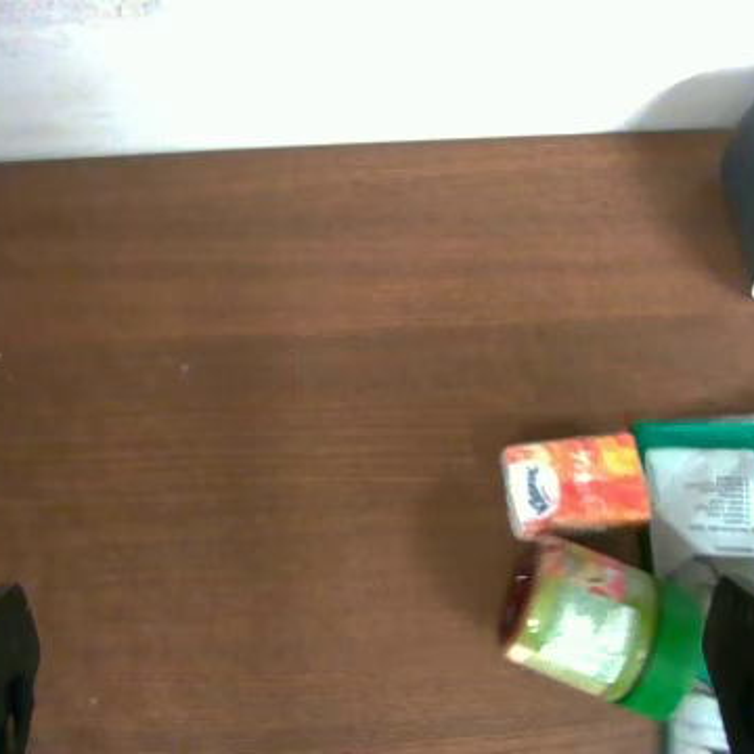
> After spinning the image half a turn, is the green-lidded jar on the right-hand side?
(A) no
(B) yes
(A)
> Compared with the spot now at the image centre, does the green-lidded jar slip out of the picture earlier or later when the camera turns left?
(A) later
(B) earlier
(B)
